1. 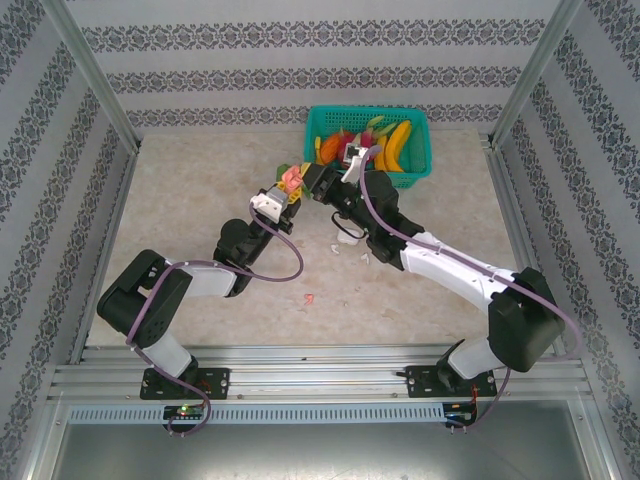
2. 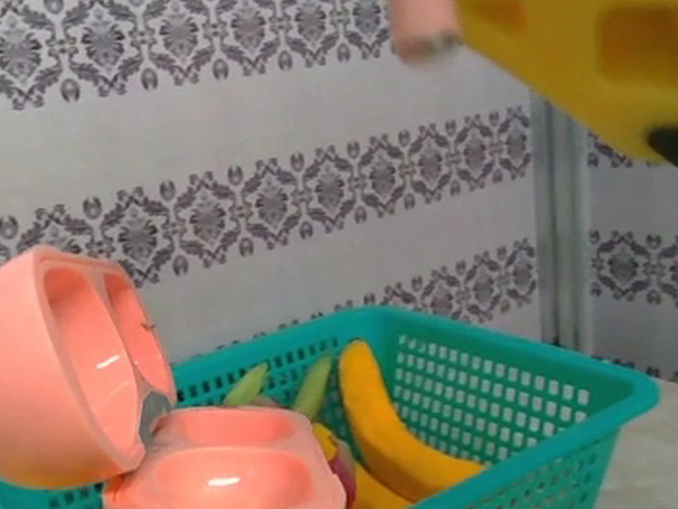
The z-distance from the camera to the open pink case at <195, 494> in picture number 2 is 0.065 meters.
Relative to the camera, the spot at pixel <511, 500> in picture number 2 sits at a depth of 0.390 meters.
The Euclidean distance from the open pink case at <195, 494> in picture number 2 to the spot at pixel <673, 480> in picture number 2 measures 0.544 meters.
